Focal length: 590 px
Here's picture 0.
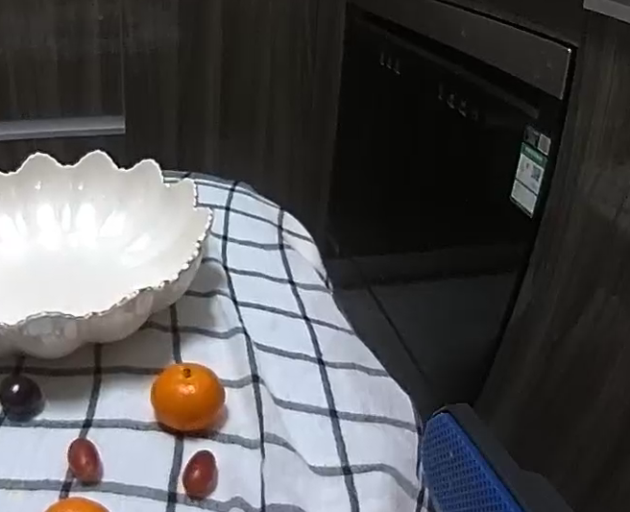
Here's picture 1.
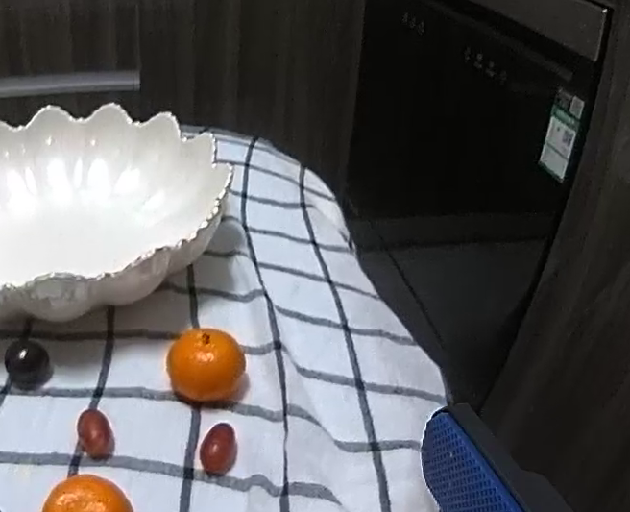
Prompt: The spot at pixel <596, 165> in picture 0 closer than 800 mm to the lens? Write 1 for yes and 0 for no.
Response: 1

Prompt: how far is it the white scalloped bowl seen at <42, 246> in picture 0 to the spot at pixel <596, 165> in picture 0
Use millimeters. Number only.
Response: 520

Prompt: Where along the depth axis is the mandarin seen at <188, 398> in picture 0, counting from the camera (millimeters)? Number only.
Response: 345

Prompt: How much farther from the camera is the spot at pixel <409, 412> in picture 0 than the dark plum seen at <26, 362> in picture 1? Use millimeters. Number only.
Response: 62

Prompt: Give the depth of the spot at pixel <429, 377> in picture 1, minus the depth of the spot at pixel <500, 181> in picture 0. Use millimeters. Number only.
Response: -263

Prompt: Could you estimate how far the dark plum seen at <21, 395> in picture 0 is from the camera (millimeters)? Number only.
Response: 339

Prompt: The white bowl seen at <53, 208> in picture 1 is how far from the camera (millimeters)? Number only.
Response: 491

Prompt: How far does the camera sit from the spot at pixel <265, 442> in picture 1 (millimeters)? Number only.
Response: 316

